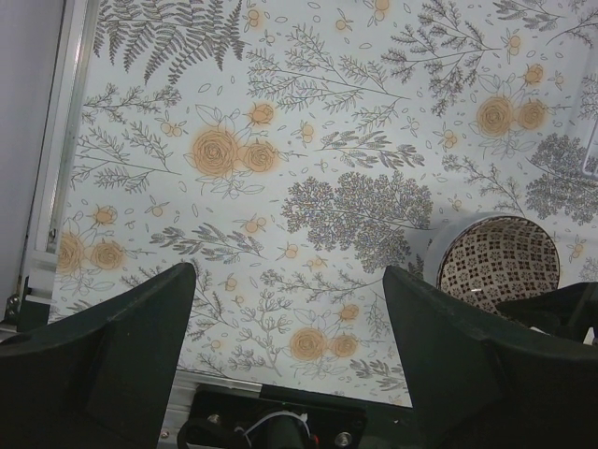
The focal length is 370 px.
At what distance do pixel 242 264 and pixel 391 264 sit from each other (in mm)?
155

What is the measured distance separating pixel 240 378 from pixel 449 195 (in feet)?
0.965

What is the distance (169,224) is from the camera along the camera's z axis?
13.74 inches

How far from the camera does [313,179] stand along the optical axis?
14.04 inches

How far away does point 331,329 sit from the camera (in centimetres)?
39.4

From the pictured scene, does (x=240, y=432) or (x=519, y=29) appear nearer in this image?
(x=519, y=29)

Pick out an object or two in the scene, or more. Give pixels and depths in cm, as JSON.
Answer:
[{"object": "patterned bowl", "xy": [500, 262], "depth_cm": 36.2}]

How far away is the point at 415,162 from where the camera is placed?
1.200 feet

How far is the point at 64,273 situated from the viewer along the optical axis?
13.64 inches

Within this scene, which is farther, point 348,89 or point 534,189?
point 534,189

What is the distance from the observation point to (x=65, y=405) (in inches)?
2.59

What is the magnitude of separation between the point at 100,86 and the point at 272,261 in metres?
0.221

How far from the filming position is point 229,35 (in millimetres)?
320

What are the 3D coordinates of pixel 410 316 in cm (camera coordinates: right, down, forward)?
(3.8, 2.8, 11.7)

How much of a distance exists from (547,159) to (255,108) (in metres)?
0.310

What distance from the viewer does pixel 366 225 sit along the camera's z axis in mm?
374

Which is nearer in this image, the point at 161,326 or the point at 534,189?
the point at 161,326

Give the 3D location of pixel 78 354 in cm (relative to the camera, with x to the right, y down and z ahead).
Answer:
(-4.1, 2.4, 6.9)
